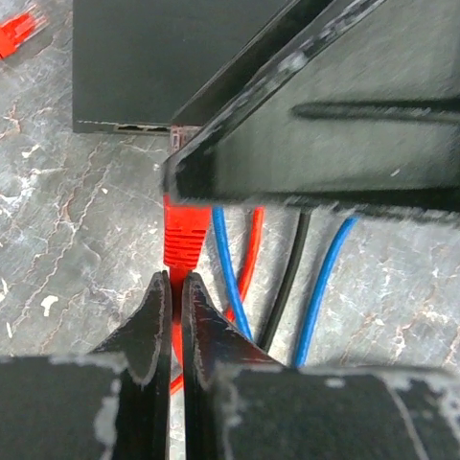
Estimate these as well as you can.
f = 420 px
If the switch near (146, 67) were pushed to the left in the image, would it end up nearer the photo's centre?
A. yes
B. no
B
If the switch near (146, 67) were slid straight up to the top edge of the photo, would it still be in the left half?
A. yes
B. no
A
Scanning this photo from bottom to top, which of the switch near (146, 67) or the plug near (186, 233) do you reach last?
A. the plug
B. the switch
B
If a depth map placed the plug near (186, 233) at the distance where the switch near (146, 67) really is, would the mapped distance for the plug near (186, 233) be too low or too high?
A. too low
B. too high
B
Compared with the switch near (146, 67), does the plug near (186, 233) need the focus ring turned more toward infinity?
A. no
B. yes
A
